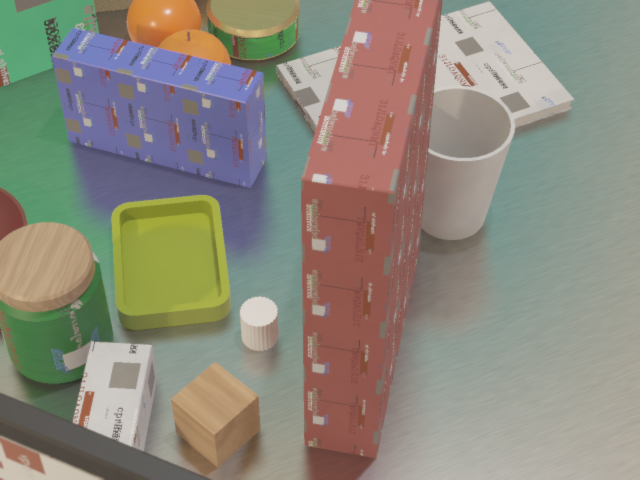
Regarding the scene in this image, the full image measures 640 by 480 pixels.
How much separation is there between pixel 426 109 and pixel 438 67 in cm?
31.3

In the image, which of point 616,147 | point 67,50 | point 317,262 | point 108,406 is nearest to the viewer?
point 317,262

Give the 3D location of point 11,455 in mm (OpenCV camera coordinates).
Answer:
(-85, 60, 352)

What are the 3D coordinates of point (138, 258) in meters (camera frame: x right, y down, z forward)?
(-0.142, 0.015, 0.997)

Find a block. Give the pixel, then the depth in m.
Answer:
[216, 414], 0.855 m

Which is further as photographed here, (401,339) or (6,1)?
(6,1)

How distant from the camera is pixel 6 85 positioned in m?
1.132

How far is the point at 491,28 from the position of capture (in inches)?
45.97

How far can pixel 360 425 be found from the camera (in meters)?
0.854

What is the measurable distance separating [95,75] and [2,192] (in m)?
0.118

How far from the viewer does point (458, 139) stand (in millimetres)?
1012

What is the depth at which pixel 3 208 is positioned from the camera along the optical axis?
1.004m

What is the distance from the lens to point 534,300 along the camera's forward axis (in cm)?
97.4

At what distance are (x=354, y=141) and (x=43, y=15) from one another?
0.496 meters

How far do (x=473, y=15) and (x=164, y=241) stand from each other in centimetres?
38.0

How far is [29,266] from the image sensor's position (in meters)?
0.866

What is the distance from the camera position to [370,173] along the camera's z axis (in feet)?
2.254

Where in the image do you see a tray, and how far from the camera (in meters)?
(170, 262), 0.994 meters

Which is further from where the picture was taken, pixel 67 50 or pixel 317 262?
pixel 67 50
